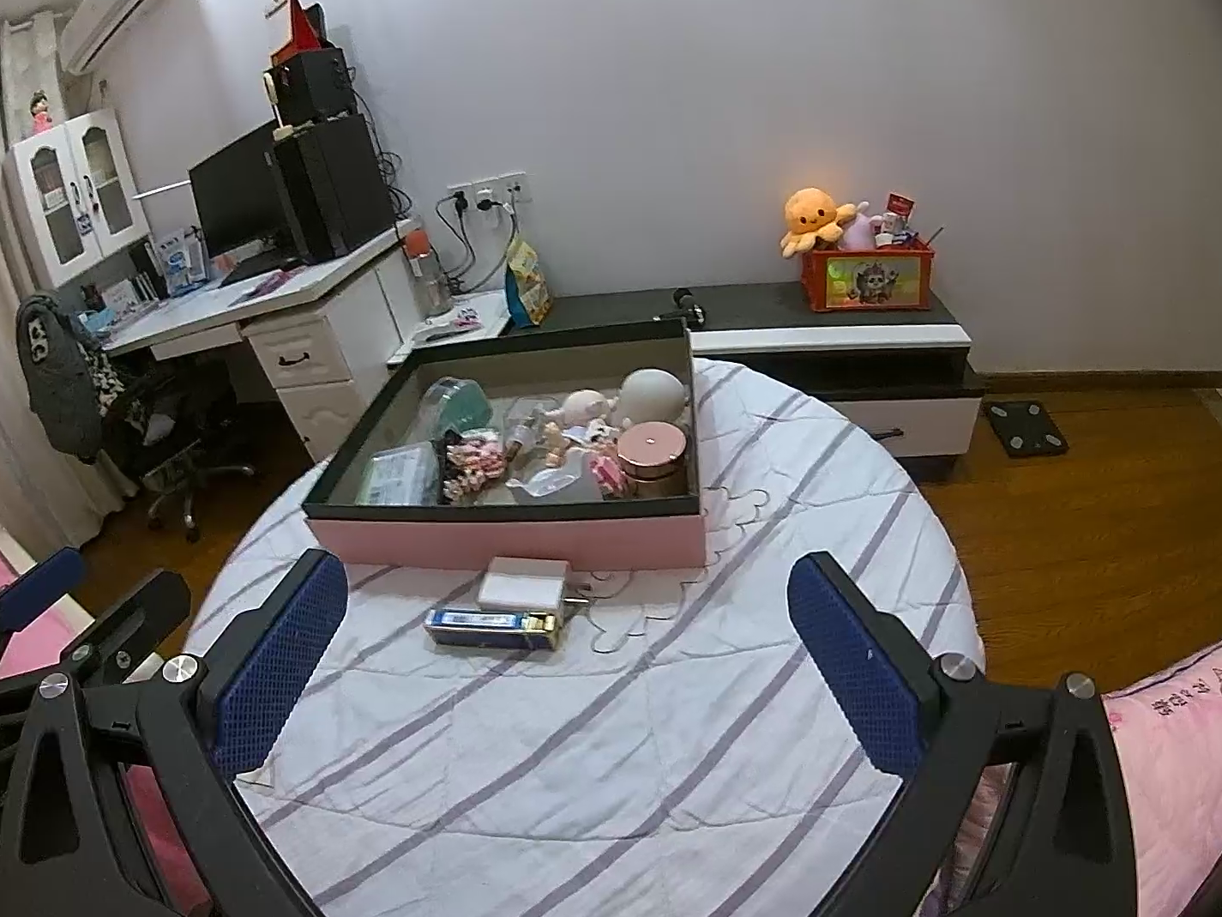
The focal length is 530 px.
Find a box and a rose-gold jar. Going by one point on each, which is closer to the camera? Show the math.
Box: at (885, 277), depth ≈ 106.3 cm
Rose-gold jar: at (652, 460), depth ≈ 31.7 cm
Depths: 31.7 < 106.3
Closer: rose-gold jar
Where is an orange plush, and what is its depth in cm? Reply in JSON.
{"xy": [814, 220], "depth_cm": 107.8}
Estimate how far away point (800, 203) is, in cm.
109.3
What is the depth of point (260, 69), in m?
1.283
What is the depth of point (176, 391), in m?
1.533
